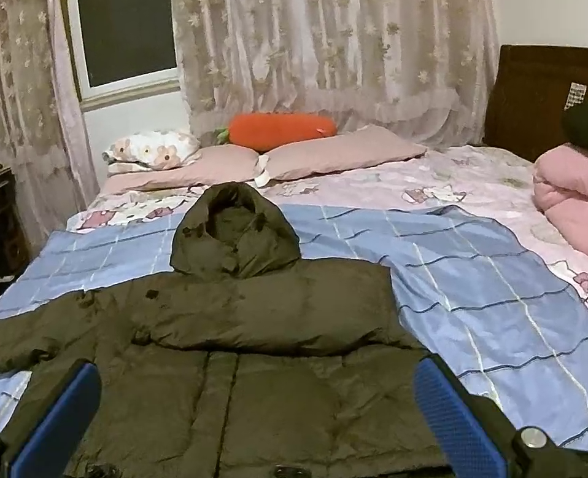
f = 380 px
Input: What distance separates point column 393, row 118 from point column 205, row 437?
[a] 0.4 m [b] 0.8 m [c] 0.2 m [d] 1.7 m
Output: d
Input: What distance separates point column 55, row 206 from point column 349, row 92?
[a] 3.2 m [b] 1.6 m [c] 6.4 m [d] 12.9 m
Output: b
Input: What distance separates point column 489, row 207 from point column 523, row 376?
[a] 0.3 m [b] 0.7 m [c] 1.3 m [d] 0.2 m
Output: b
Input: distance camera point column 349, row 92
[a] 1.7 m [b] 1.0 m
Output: a
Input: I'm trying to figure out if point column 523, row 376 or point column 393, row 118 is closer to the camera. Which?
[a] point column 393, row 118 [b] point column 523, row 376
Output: b
